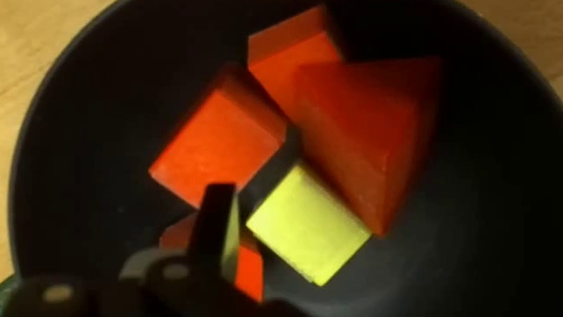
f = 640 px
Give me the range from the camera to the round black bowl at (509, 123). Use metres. Depth: 0.191 metres.
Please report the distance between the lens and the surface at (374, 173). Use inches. Looks like 7.5 inches.
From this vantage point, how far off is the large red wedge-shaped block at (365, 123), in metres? Looks like 0.190 metres.
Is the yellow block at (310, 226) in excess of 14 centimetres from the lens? Yes
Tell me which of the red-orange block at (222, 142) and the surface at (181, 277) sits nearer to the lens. The surface at (181, 277), by the look of it.
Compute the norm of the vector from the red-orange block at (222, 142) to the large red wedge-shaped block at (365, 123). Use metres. Best guess: 0.047 metres.
